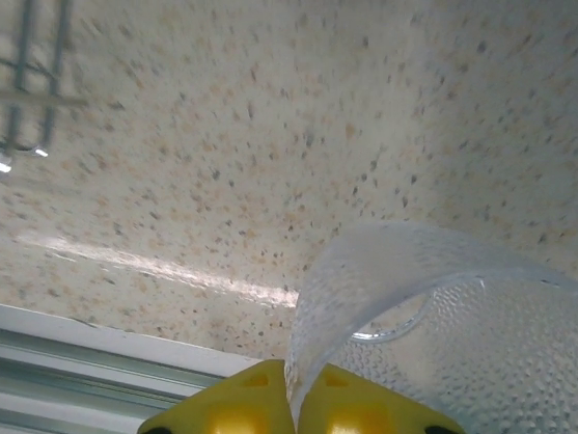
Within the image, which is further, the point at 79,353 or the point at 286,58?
the point at 79,353

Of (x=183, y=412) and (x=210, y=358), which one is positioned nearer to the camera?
(x=183, y=412)

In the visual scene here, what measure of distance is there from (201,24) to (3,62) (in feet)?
0.264

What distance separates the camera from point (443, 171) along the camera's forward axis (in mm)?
170

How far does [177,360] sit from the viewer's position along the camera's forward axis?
18.3 cm

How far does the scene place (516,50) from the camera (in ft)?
0.531

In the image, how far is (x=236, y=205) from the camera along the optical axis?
172mm

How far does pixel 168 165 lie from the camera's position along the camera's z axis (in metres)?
0.169

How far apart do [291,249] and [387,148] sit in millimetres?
58

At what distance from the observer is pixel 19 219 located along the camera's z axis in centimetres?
17.3

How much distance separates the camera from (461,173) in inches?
6.70

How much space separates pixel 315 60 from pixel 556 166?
0.110m

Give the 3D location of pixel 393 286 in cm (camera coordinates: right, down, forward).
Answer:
(2.1, 1.4, 7.9)

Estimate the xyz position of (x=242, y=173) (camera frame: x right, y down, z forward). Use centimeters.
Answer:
(-1.9, -1.8, 17.0)

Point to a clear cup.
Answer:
(476, 332)

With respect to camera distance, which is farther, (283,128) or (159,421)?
(283,128)

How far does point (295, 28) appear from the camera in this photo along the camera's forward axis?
16.0cm

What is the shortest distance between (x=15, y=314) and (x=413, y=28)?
0.209m
